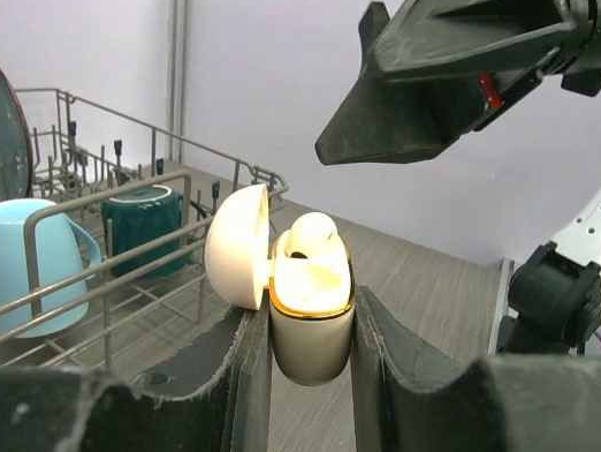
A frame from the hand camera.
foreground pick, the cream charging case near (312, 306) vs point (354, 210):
the cream charging case near (312, 306)
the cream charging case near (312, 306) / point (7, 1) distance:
29.5 in
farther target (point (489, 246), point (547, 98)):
point (489, 246)
